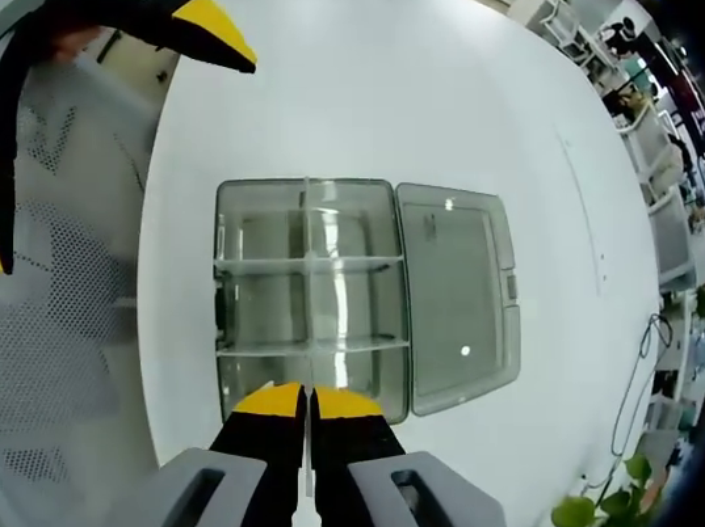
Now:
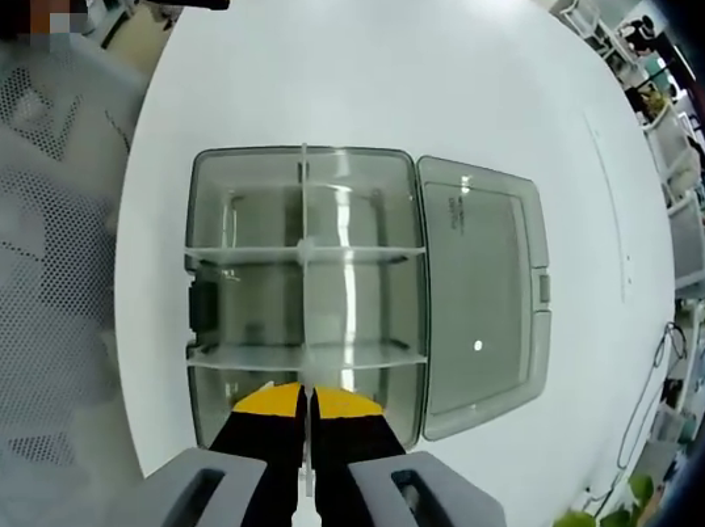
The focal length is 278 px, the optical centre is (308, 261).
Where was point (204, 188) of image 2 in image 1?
[224, 212]
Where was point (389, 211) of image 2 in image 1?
[374, 228]
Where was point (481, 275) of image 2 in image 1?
[453, 278]
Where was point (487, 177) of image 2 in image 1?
[458, 196]
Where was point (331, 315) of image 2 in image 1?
[328, 315]
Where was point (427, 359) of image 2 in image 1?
[410, 346]
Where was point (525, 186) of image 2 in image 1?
[492, 201]
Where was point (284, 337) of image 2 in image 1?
[289, 334]
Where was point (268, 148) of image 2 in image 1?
[277, 179]
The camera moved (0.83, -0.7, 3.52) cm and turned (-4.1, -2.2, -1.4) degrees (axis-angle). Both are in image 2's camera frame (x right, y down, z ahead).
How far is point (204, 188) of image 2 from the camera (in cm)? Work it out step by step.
In image 1: (224, 212)
Lens distortion: too large to triangulate
Estimated depth ≈ 13.8 cm
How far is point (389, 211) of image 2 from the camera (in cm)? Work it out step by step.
In image 1: (374, 228)
Lens distortion: small
Without the rotation = (374, 228) rotated by (4.1, 2.2, 1.4) degrees = (387, 209)
Shift in x = 387 - 389 = -2 px, too small to triangulate
Estimated depth ≈ 16.9 cm
